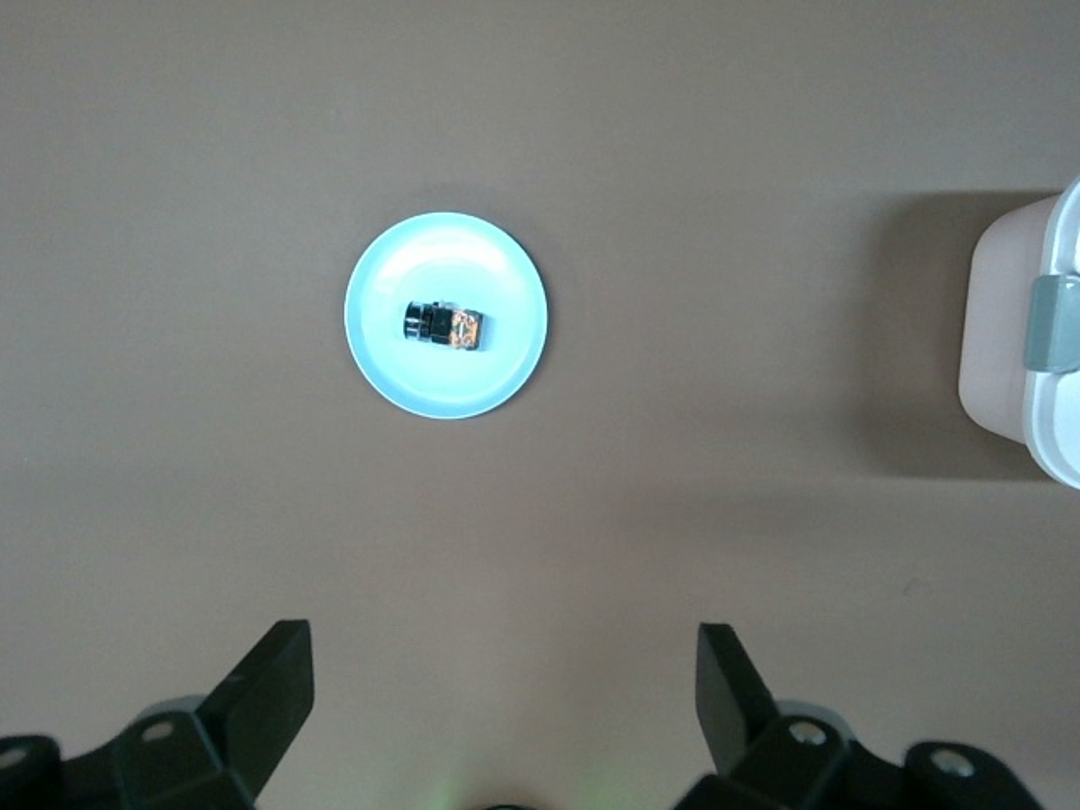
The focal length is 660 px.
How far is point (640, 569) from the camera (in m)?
0.639
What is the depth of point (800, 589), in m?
0.633
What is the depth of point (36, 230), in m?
0.620
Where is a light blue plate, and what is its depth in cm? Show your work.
Location: (456, 260)
Edges: (445, 213), (445, 417)
Size in pixels = 417 - 213 = 204 px
Actual size ≈ 18.5 cm
Depth = focal length * actual size / size in pixels = 660 * 18.5 / 204 = 59.9 cm
